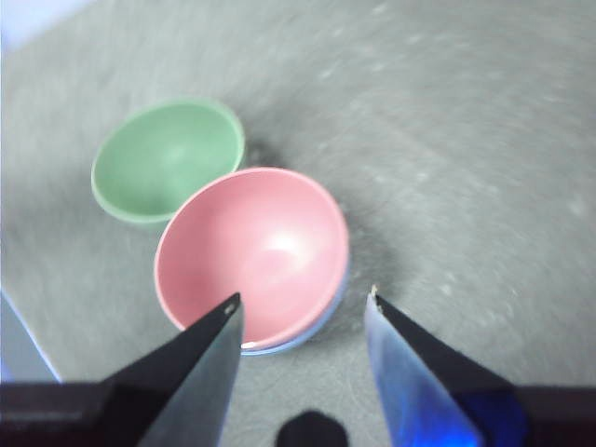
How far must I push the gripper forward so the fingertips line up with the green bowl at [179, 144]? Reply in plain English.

Roughly 353 mm ahead of the tips.

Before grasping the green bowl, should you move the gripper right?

no

